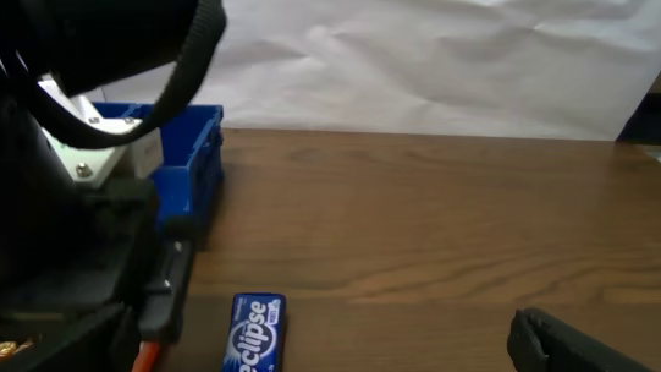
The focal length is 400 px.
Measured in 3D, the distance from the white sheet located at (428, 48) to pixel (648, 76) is thirty-four centimetres.
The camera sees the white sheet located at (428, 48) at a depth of fifty-five centimetres.
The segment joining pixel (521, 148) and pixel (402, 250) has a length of thirty-three centimetres.
